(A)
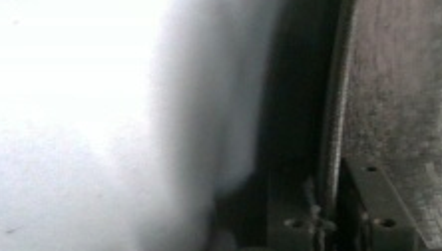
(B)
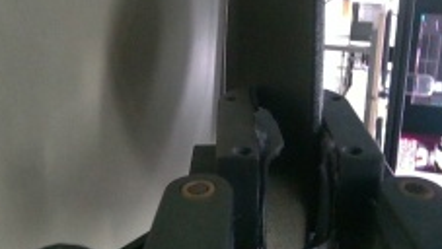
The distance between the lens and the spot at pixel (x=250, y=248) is 8.3 cm.
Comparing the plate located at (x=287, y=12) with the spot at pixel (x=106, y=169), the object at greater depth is the spot at pixel (x=106, y=169).
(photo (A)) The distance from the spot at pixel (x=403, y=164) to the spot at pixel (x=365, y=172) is 8.5 cm.
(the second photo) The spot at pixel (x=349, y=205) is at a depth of 7.8 cm.
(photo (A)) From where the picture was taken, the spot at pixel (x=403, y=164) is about 17.1 cm away.
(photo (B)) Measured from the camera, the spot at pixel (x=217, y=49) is 23.1 cm away.
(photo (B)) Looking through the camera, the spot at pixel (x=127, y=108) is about 16.6 cm away.
